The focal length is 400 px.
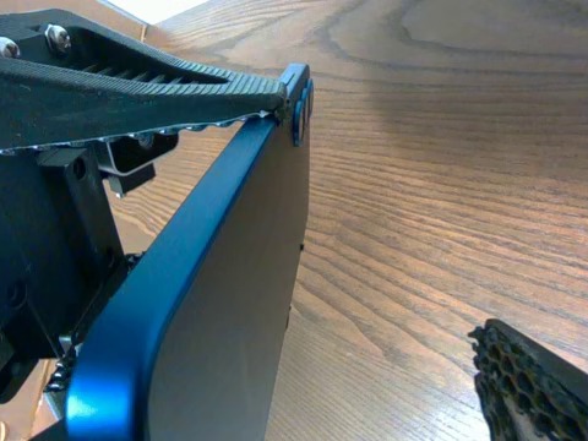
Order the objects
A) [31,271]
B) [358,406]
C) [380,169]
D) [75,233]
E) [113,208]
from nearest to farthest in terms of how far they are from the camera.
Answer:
[31,271] < [75,233] < [358,406] < [380,169] < [113,208]

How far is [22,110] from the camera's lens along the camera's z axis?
0.082 meters

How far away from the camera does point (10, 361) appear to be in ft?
0.431

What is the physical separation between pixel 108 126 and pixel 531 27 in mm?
255

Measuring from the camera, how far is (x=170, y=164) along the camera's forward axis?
0.560 metres

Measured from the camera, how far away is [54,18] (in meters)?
0.112

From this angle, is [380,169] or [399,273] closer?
[399,273]

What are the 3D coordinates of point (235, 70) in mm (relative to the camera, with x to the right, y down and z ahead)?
(-69, -181, 484)

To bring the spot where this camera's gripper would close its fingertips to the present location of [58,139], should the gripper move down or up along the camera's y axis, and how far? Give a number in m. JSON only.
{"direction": "up", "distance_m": 0.052}

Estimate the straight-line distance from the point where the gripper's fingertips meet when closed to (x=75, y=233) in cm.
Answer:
9.9

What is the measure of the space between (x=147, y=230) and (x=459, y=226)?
0.452 meters

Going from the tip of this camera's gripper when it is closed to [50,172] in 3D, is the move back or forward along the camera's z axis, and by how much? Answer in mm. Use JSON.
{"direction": "forward", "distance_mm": 34}

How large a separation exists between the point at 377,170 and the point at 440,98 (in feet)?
0.220

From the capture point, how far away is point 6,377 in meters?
0.131

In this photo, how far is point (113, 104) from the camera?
3.43 inches

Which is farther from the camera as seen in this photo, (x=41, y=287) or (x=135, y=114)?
(x=41, y=287)

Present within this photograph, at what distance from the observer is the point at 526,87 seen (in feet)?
0.748

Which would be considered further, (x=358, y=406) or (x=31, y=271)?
(x=358, y=406)

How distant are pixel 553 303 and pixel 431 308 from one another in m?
0.069

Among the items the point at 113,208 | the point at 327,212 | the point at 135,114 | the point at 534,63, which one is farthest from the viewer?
the point at 113,208

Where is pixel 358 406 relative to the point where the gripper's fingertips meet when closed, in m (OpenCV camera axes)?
(0.038, 0.093, 0.175)

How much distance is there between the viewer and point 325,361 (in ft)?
0.978

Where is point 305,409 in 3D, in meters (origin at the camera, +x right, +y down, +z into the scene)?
(0.009, 0.144, 0.302)

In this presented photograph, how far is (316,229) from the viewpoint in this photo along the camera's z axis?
1.088 feet

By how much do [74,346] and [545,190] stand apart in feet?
0.763

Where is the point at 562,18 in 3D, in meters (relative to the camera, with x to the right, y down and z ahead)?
(0.158, -0.118, 0.220)

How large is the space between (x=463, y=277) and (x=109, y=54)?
0.211m
